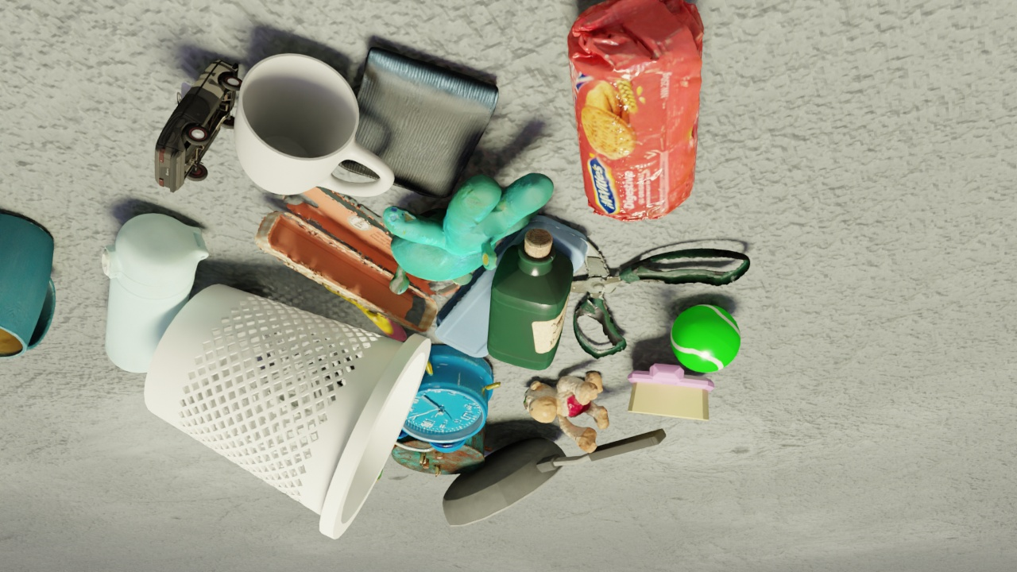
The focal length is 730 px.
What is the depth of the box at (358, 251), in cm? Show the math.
Opposite edges: (265, 215), (437, 314)
True size across the line of sight: about 17.0 cm
Size in pixels = sqrt((437 - 265)^2 + (314 - 215)^2) = 198 px
Depth = focal length * true size / size in pixels = 730 * 17.0 / 198 = 62.7 cm
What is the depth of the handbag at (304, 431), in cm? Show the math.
Opposite edges: (236, 394), (389, 394)
True size across the line of sight: about 18.2 cm
Size in pixels = 389 - 236 = 153 px
Depth = focal length * true size / size in pixels = 730 * 18.2 / 153 = 86.8 cm
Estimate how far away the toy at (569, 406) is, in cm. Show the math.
Opposite edges: (525, 408), (606, 408)
True size across the line of sight: about 9.3 cm
Size in pixels = 606 - 525 = 81 px
Depth = focal length * true size / size in pixels = 730 * 9.3 / 81 = 83.8 cm
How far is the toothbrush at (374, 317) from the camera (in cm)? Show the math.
Opposite edges: (326, 288), (408, 335)
True size across the line of sight: about 9.3 cm
Size in pixels = sqrt((408 - 326)^2 + (335 - 288)^2) = 95 px
Depth = focal length * true size / size in pixels = 730 * 9.3 / 95 = 71.5 cm
